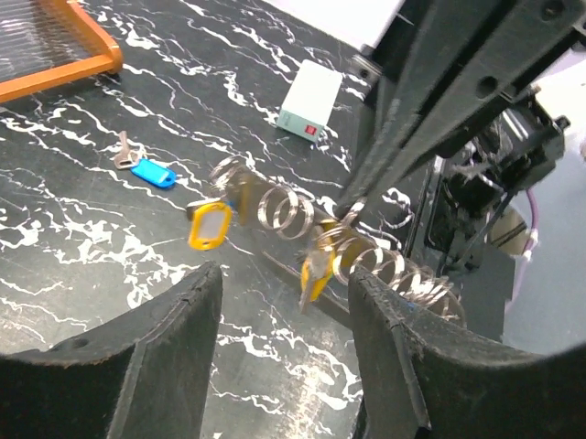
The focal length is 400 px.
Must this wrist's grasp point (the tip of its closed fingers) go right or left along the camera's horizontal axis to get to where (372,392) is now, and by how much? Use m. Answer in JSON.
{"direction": "right", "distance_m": 0.024}

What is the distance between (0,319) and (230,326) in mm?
174

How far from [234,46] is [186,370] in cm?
55.1

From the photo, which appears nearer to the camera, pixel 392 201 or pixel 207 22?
pixel 392 201

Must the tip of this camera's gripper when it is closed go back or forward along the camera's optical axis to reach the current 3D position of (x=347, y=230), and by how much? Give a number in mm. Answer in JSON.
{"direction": "forward", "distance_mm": 37}

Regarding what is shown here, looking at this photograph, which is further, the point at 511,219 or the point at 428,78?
the point at 511,219

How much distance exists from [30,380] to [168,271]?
31.9 cm

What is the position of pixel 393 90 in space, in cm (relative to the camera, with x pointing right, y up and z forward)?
(4.9, 6.3, 19.5)

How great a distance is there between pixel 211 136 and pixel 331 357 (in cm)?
27.3

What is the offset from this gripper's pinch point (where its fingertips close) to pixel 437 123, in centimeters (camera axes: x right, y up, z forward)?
(6.5, 6.0, 1.9)

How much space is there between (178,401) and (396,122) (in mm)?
136

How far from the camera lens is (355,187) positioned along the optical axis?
0.181 metres

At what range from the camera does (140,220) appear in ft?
1.214

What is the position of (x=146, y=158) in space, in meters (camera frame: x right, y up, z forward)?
(-0.153, 0.063, 0.410)

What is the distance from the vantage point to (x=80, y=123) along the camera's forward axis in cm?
41.3

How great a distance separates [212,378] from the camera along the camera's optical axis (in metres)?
0.312

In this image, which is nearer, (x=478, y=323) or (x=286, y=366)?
(x=286, y=366)

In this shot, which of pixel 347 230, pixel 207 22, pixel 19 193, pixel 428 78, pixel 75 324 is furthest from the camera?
pixel 207 22

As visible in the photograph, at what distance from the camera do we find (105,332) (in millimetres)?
82

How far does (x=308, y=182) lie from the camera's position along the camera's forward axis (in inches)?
18.01

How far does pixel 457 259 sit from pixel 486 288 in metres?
0.046

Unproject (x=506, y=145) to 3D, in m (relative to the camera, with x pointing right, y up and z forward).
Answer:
(0.216, 0.074, 0.400)

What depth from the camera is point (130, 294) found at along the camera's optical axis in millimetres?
329

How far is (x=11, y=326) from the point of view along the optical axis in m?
0.291

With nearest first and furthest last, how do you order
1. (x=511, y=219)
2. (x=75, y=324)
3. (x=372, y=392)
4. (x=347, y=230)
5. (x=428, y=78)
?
(x=372, y=392) < (x=428, y=78) < (x=347, y=230) < (x=75, y=324) < (x=511, y=219)

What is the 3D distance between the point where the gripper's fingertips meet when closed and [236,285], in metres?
0.222

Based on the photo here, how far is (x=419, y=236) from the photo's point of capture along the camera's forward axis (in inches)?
18.15
